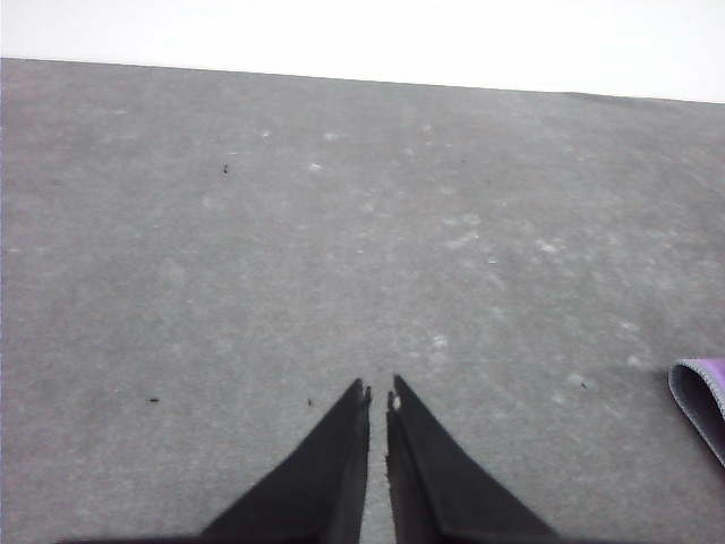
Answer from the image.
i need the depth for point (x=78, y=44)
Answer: Point (x=78, y=44) sits about 631 millimeters away.
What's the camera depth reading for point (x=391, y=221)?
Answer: It's about 407 millimeters away.
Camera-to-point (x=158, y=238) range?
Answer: It's roughly 355 millimeters from the lens.
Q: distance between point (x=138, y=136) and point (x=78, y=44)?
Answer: Looks like 255 millimeters.
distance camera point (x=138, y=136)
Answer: I'd estimate 483 millimeters.
